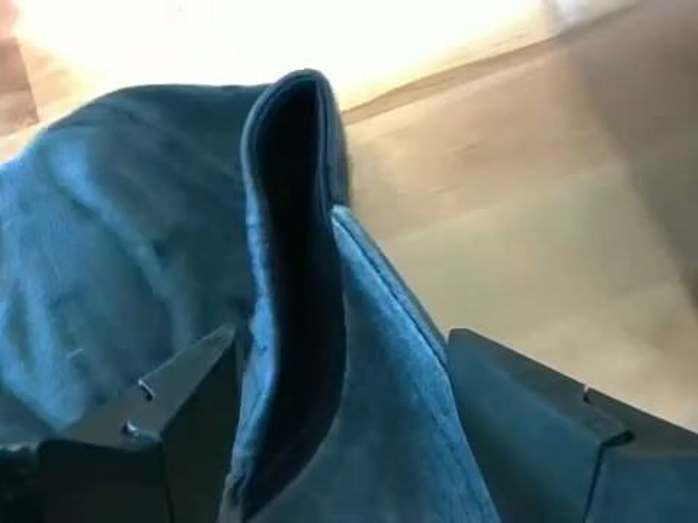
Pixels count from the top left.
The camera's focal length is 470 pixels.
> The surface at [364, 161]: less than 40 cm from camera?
yes
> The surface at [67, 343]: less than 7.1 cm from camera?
no
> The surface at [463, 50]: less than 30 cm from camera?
yes
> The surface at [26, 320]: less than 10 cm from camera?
no
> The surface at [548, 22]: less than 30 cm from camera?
yes
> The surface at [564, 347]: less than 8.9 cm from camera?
no
